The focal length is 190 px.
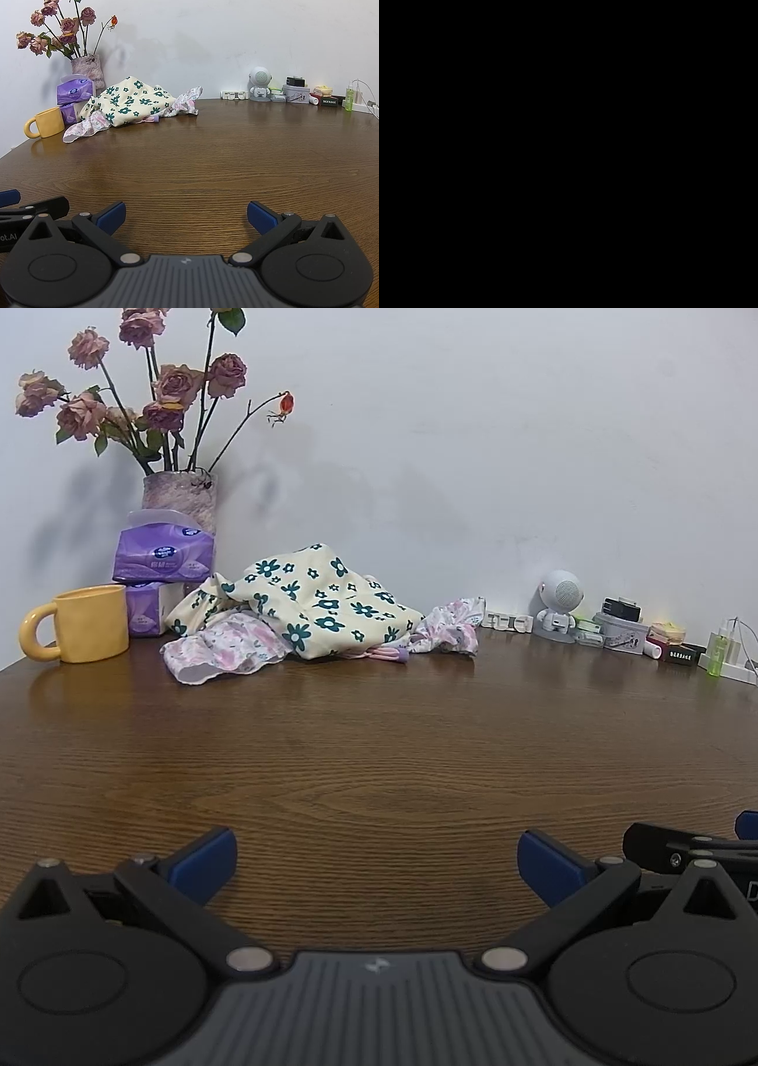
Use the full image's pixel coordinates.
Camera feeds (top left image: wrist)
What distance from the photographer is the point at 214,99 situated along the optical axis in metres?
0.708

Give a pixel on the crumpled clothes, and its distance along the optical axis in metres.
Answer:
(130, 103), 0.501 metres

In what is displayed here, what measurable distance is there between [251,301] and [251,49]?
79.9 centimetres

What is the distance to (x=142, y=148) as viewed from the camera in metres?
0.337

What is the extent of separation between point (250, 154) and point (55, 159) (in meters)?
0.366

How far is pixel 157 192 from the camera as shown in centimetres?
21.9

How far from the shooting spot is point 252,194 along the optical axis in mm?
201

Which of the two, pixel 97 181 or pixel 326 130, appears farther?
pixel 326 130

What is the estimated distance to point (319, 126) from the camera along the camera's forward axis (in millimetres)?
394

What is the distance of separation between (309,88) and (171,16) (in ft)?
2.150

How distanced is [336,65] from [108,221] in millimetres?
1002

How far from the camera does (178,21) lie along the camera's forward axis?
0.624 meters

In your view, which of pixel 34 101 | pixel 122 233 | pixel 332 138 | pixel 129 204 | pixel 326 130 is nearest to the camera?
pixel 122 233

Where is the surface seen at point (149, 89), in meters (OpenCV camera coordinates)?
(-0.125, -0.201, 0.564)

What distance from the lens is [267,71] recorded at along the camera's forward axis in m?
0.626

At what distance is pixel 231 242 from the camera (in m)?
0.147

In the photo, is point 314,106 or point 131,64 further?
point 131,64

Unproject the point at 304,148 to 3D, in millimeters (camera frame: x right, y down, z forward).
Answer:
(203, -11, 295)
